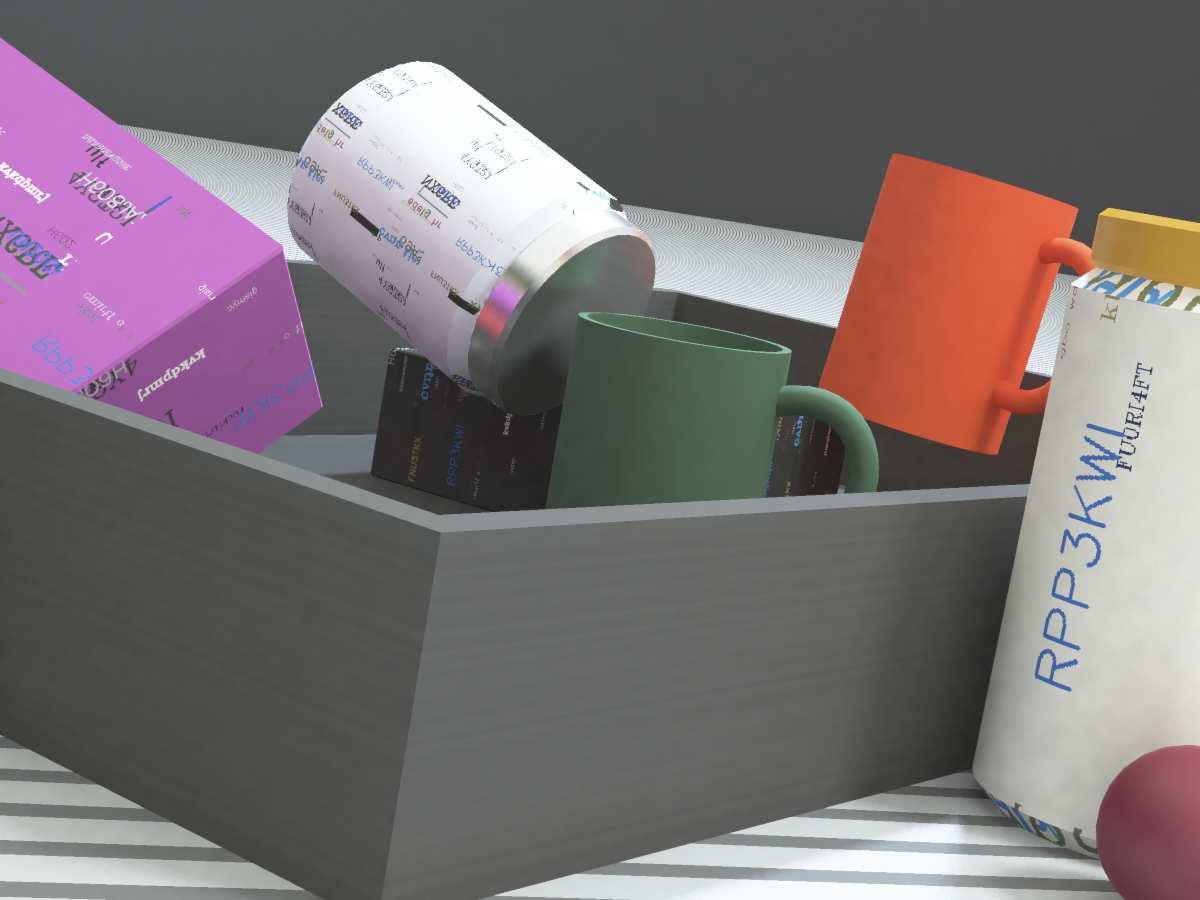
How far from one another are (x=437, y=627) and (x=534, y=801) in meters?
0.054

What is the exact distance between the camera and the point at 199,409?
563 mm

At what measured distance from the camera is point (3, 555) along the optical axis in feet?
1.528

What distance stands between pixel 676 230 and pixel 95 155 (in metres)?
2.987

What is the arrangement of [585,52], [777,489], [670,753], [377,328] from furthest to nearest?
[585,52], [377,328], [777,489], [670,753]

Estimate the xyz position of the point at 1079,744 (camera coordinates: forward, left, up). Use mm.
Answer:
(510, -114, -70)

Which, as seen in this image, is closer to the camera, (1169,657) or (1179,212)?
(1169,657)

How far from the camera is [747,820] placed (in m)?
0.491

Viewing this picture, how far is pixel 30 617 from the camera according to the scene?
0.460 metres

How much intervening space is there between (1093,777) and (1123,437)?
8.1 centimetres

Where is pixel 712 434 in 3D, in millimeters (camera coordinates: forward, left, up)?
(692, -36, 5)

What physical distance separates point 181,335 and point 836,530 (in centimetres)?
17.4

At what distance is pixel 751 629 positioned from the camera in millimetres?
474

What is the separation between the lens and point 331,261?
2.534ft

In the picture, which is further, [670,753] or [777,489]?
[777,489]

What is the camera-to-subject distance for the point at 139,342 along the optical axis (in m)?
0.535

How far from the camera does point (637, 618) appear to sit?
1.441 feet
